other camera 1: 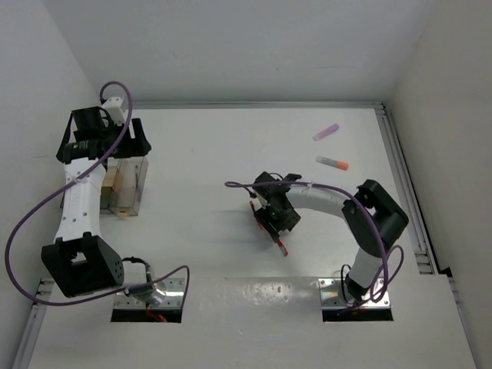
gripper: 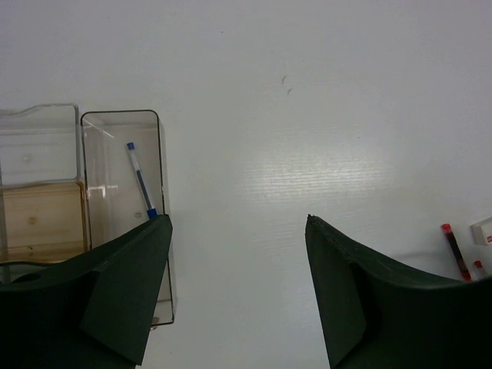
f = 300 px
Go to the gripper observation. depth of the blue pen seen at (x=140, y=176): 0.365m.
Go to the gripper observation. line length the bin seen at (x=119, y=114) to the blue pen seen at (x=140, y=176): 0.081m.
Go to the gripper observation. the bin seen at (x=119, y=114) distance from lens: 0.367m.
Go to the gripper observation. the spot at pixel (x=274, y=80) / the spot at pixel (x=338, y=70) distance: 0.092m.
